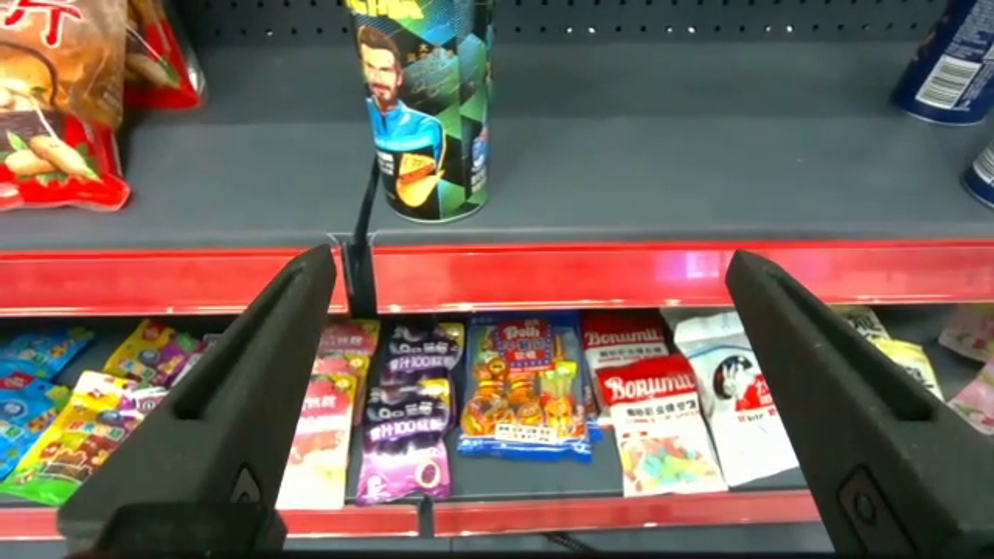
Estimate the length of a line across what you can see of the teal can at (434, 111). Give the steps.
Real size: about 6.4 cm
Endpoints: (368, 111), (488, 111)
Size in pixels = 488 - 368 = 120 px
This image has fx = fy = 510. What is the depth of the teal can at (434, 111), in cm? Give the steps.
Depth = focal length * real size / size in pixels = 510 * 6.4 / 120 = 27.2 cm
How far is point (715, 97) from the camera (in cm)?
42.9
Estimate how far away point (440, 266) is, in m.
0.301
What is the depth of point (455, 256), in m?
0.299
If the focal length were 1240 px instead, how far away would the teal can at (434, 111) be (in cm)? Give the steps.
Depth = focal length * real size / size in pixels = 1240 * 6.4 / 120 = 66.1 cm
